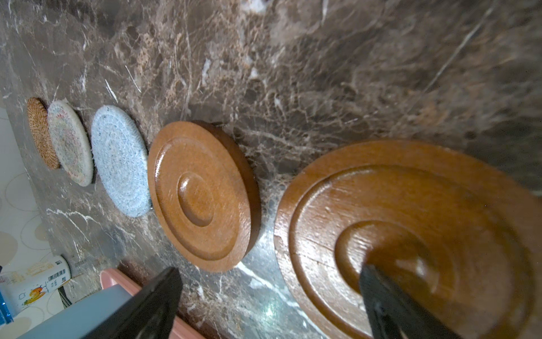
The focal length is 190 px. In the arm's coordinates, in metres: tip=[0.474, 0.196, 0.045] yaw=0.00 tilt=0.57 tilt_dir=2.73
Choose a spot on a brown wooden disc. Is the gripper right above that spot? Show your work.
Brown wooden disc: at (202, 184)
Where the gripper would land: (283, 255)
Error right in the picture ≈ -0.067 m
Error up in the picture ≈ 0.028 m
Picture right, in the arm's axes = (cos(yaw), sin(yaw)) = (cos(0.00), sin(0.00)) = (1.000, 0.000)
Picture up, in the arm's axes = (-sin(yaw), cos(yaw)) = (0.000, 1.000)
Move = error right * picture right + error up * picture up = -0.067 * (1.000, 0.000) + 0.028 * (0.000, 1.000) = (-0.067, 0.028) m
New position = tip + move = (0.474, 0.196) + (-0.067, 0.028) = (0.407, 0.224) m
Distance to move = sqrt((-0.067)^2 + 0.028^2) = 0.073 m
Lined up (within 0.02 m)? 0.073 >= 0.02, so no
